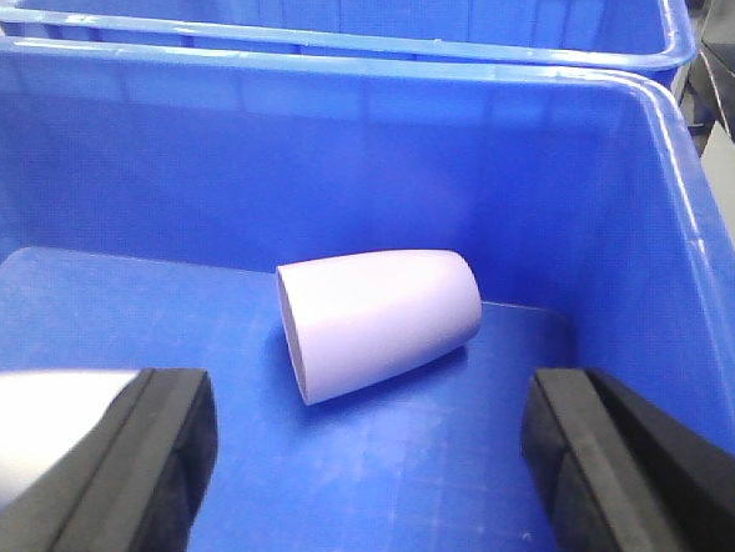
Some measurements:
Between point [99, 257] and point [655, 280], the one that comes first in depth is point [655, 280].
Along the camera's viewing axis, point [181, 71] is 32 cm out.
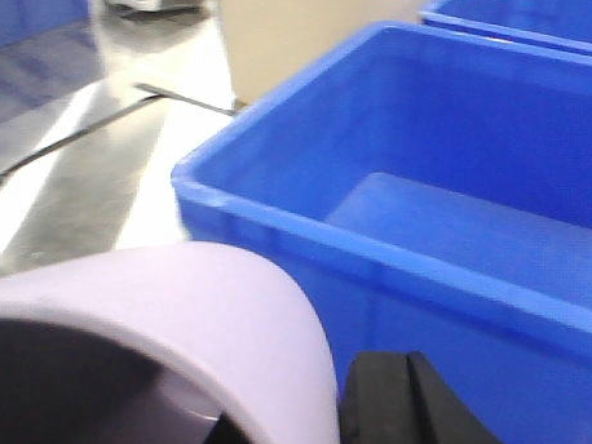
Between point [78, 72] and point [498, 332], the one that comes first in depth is point [498, 332].
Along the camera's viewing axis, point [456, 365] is 31 cm out.
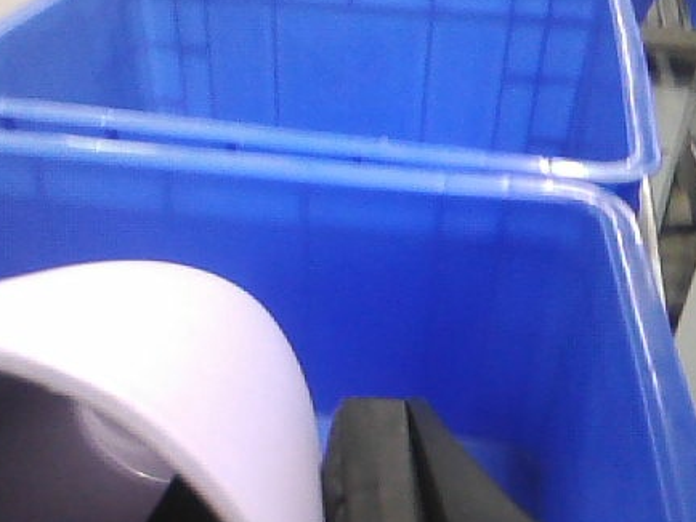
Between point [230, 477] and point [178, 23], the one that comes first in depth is point [230, 477].
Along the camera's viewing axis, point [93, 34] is 62 cm out.
